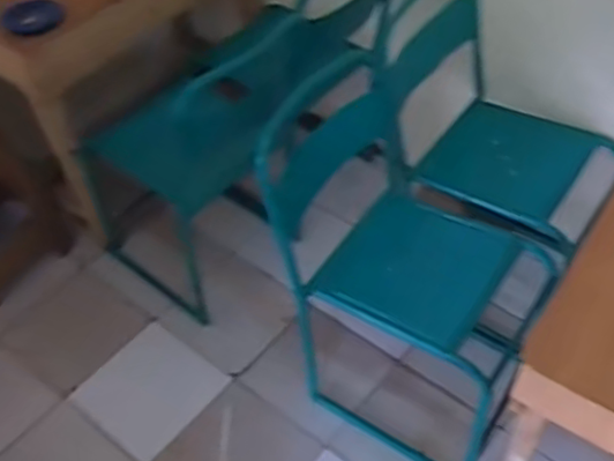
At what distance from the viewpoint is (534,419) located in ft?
3.649

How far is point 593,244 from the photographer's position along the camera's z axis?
3.780 ft

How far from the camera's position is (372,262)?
4.980 feet

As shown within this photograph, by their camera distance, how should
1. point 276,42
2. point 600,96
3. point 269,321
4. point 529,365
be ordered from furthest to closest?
point 269,321
point 600,96
point 276,42
point 529,365

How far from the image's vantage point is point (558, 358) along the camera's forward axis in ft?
3.344

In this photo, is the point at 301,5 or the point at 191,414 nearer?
the point at 301,5

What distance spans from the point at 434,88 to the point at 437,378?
704 millimetres

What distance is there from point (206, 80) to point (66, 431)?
0.902 m

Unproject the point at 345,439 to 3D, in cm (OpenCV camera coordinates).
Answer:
(9.2, 49.4, 171.0)

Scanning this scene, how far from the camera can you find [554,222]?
1550 millimetres

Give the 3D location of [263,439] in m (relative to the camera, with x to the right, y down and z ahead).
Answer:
(-0.101, 0.491, 1.705)

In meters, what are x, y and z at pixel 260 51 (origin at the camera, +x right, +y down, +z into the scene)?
(-0.092, -0.351, 1.442)

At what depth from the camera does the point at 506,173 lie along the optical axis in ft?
5.578

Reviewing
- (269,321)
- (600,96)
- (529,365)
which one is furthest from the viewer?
(269,321)

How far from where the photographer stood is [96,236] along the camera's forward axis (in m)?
2.136

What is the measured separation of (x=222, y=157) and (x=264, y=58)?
27.7 centimetres

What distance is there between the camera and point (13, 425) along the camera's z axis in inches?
68.99

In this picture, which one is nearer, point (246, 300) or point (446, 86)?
point (446, 86)

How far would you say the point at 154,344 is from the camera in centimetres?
188.6

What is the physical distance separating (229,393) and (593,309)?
1001mm

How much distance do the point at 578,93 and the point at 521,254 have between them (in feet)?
1.522

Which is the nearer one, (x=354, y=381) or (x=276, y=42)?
(x=276, y=42)

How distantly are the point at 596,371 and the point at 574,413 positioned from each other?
0.216ft
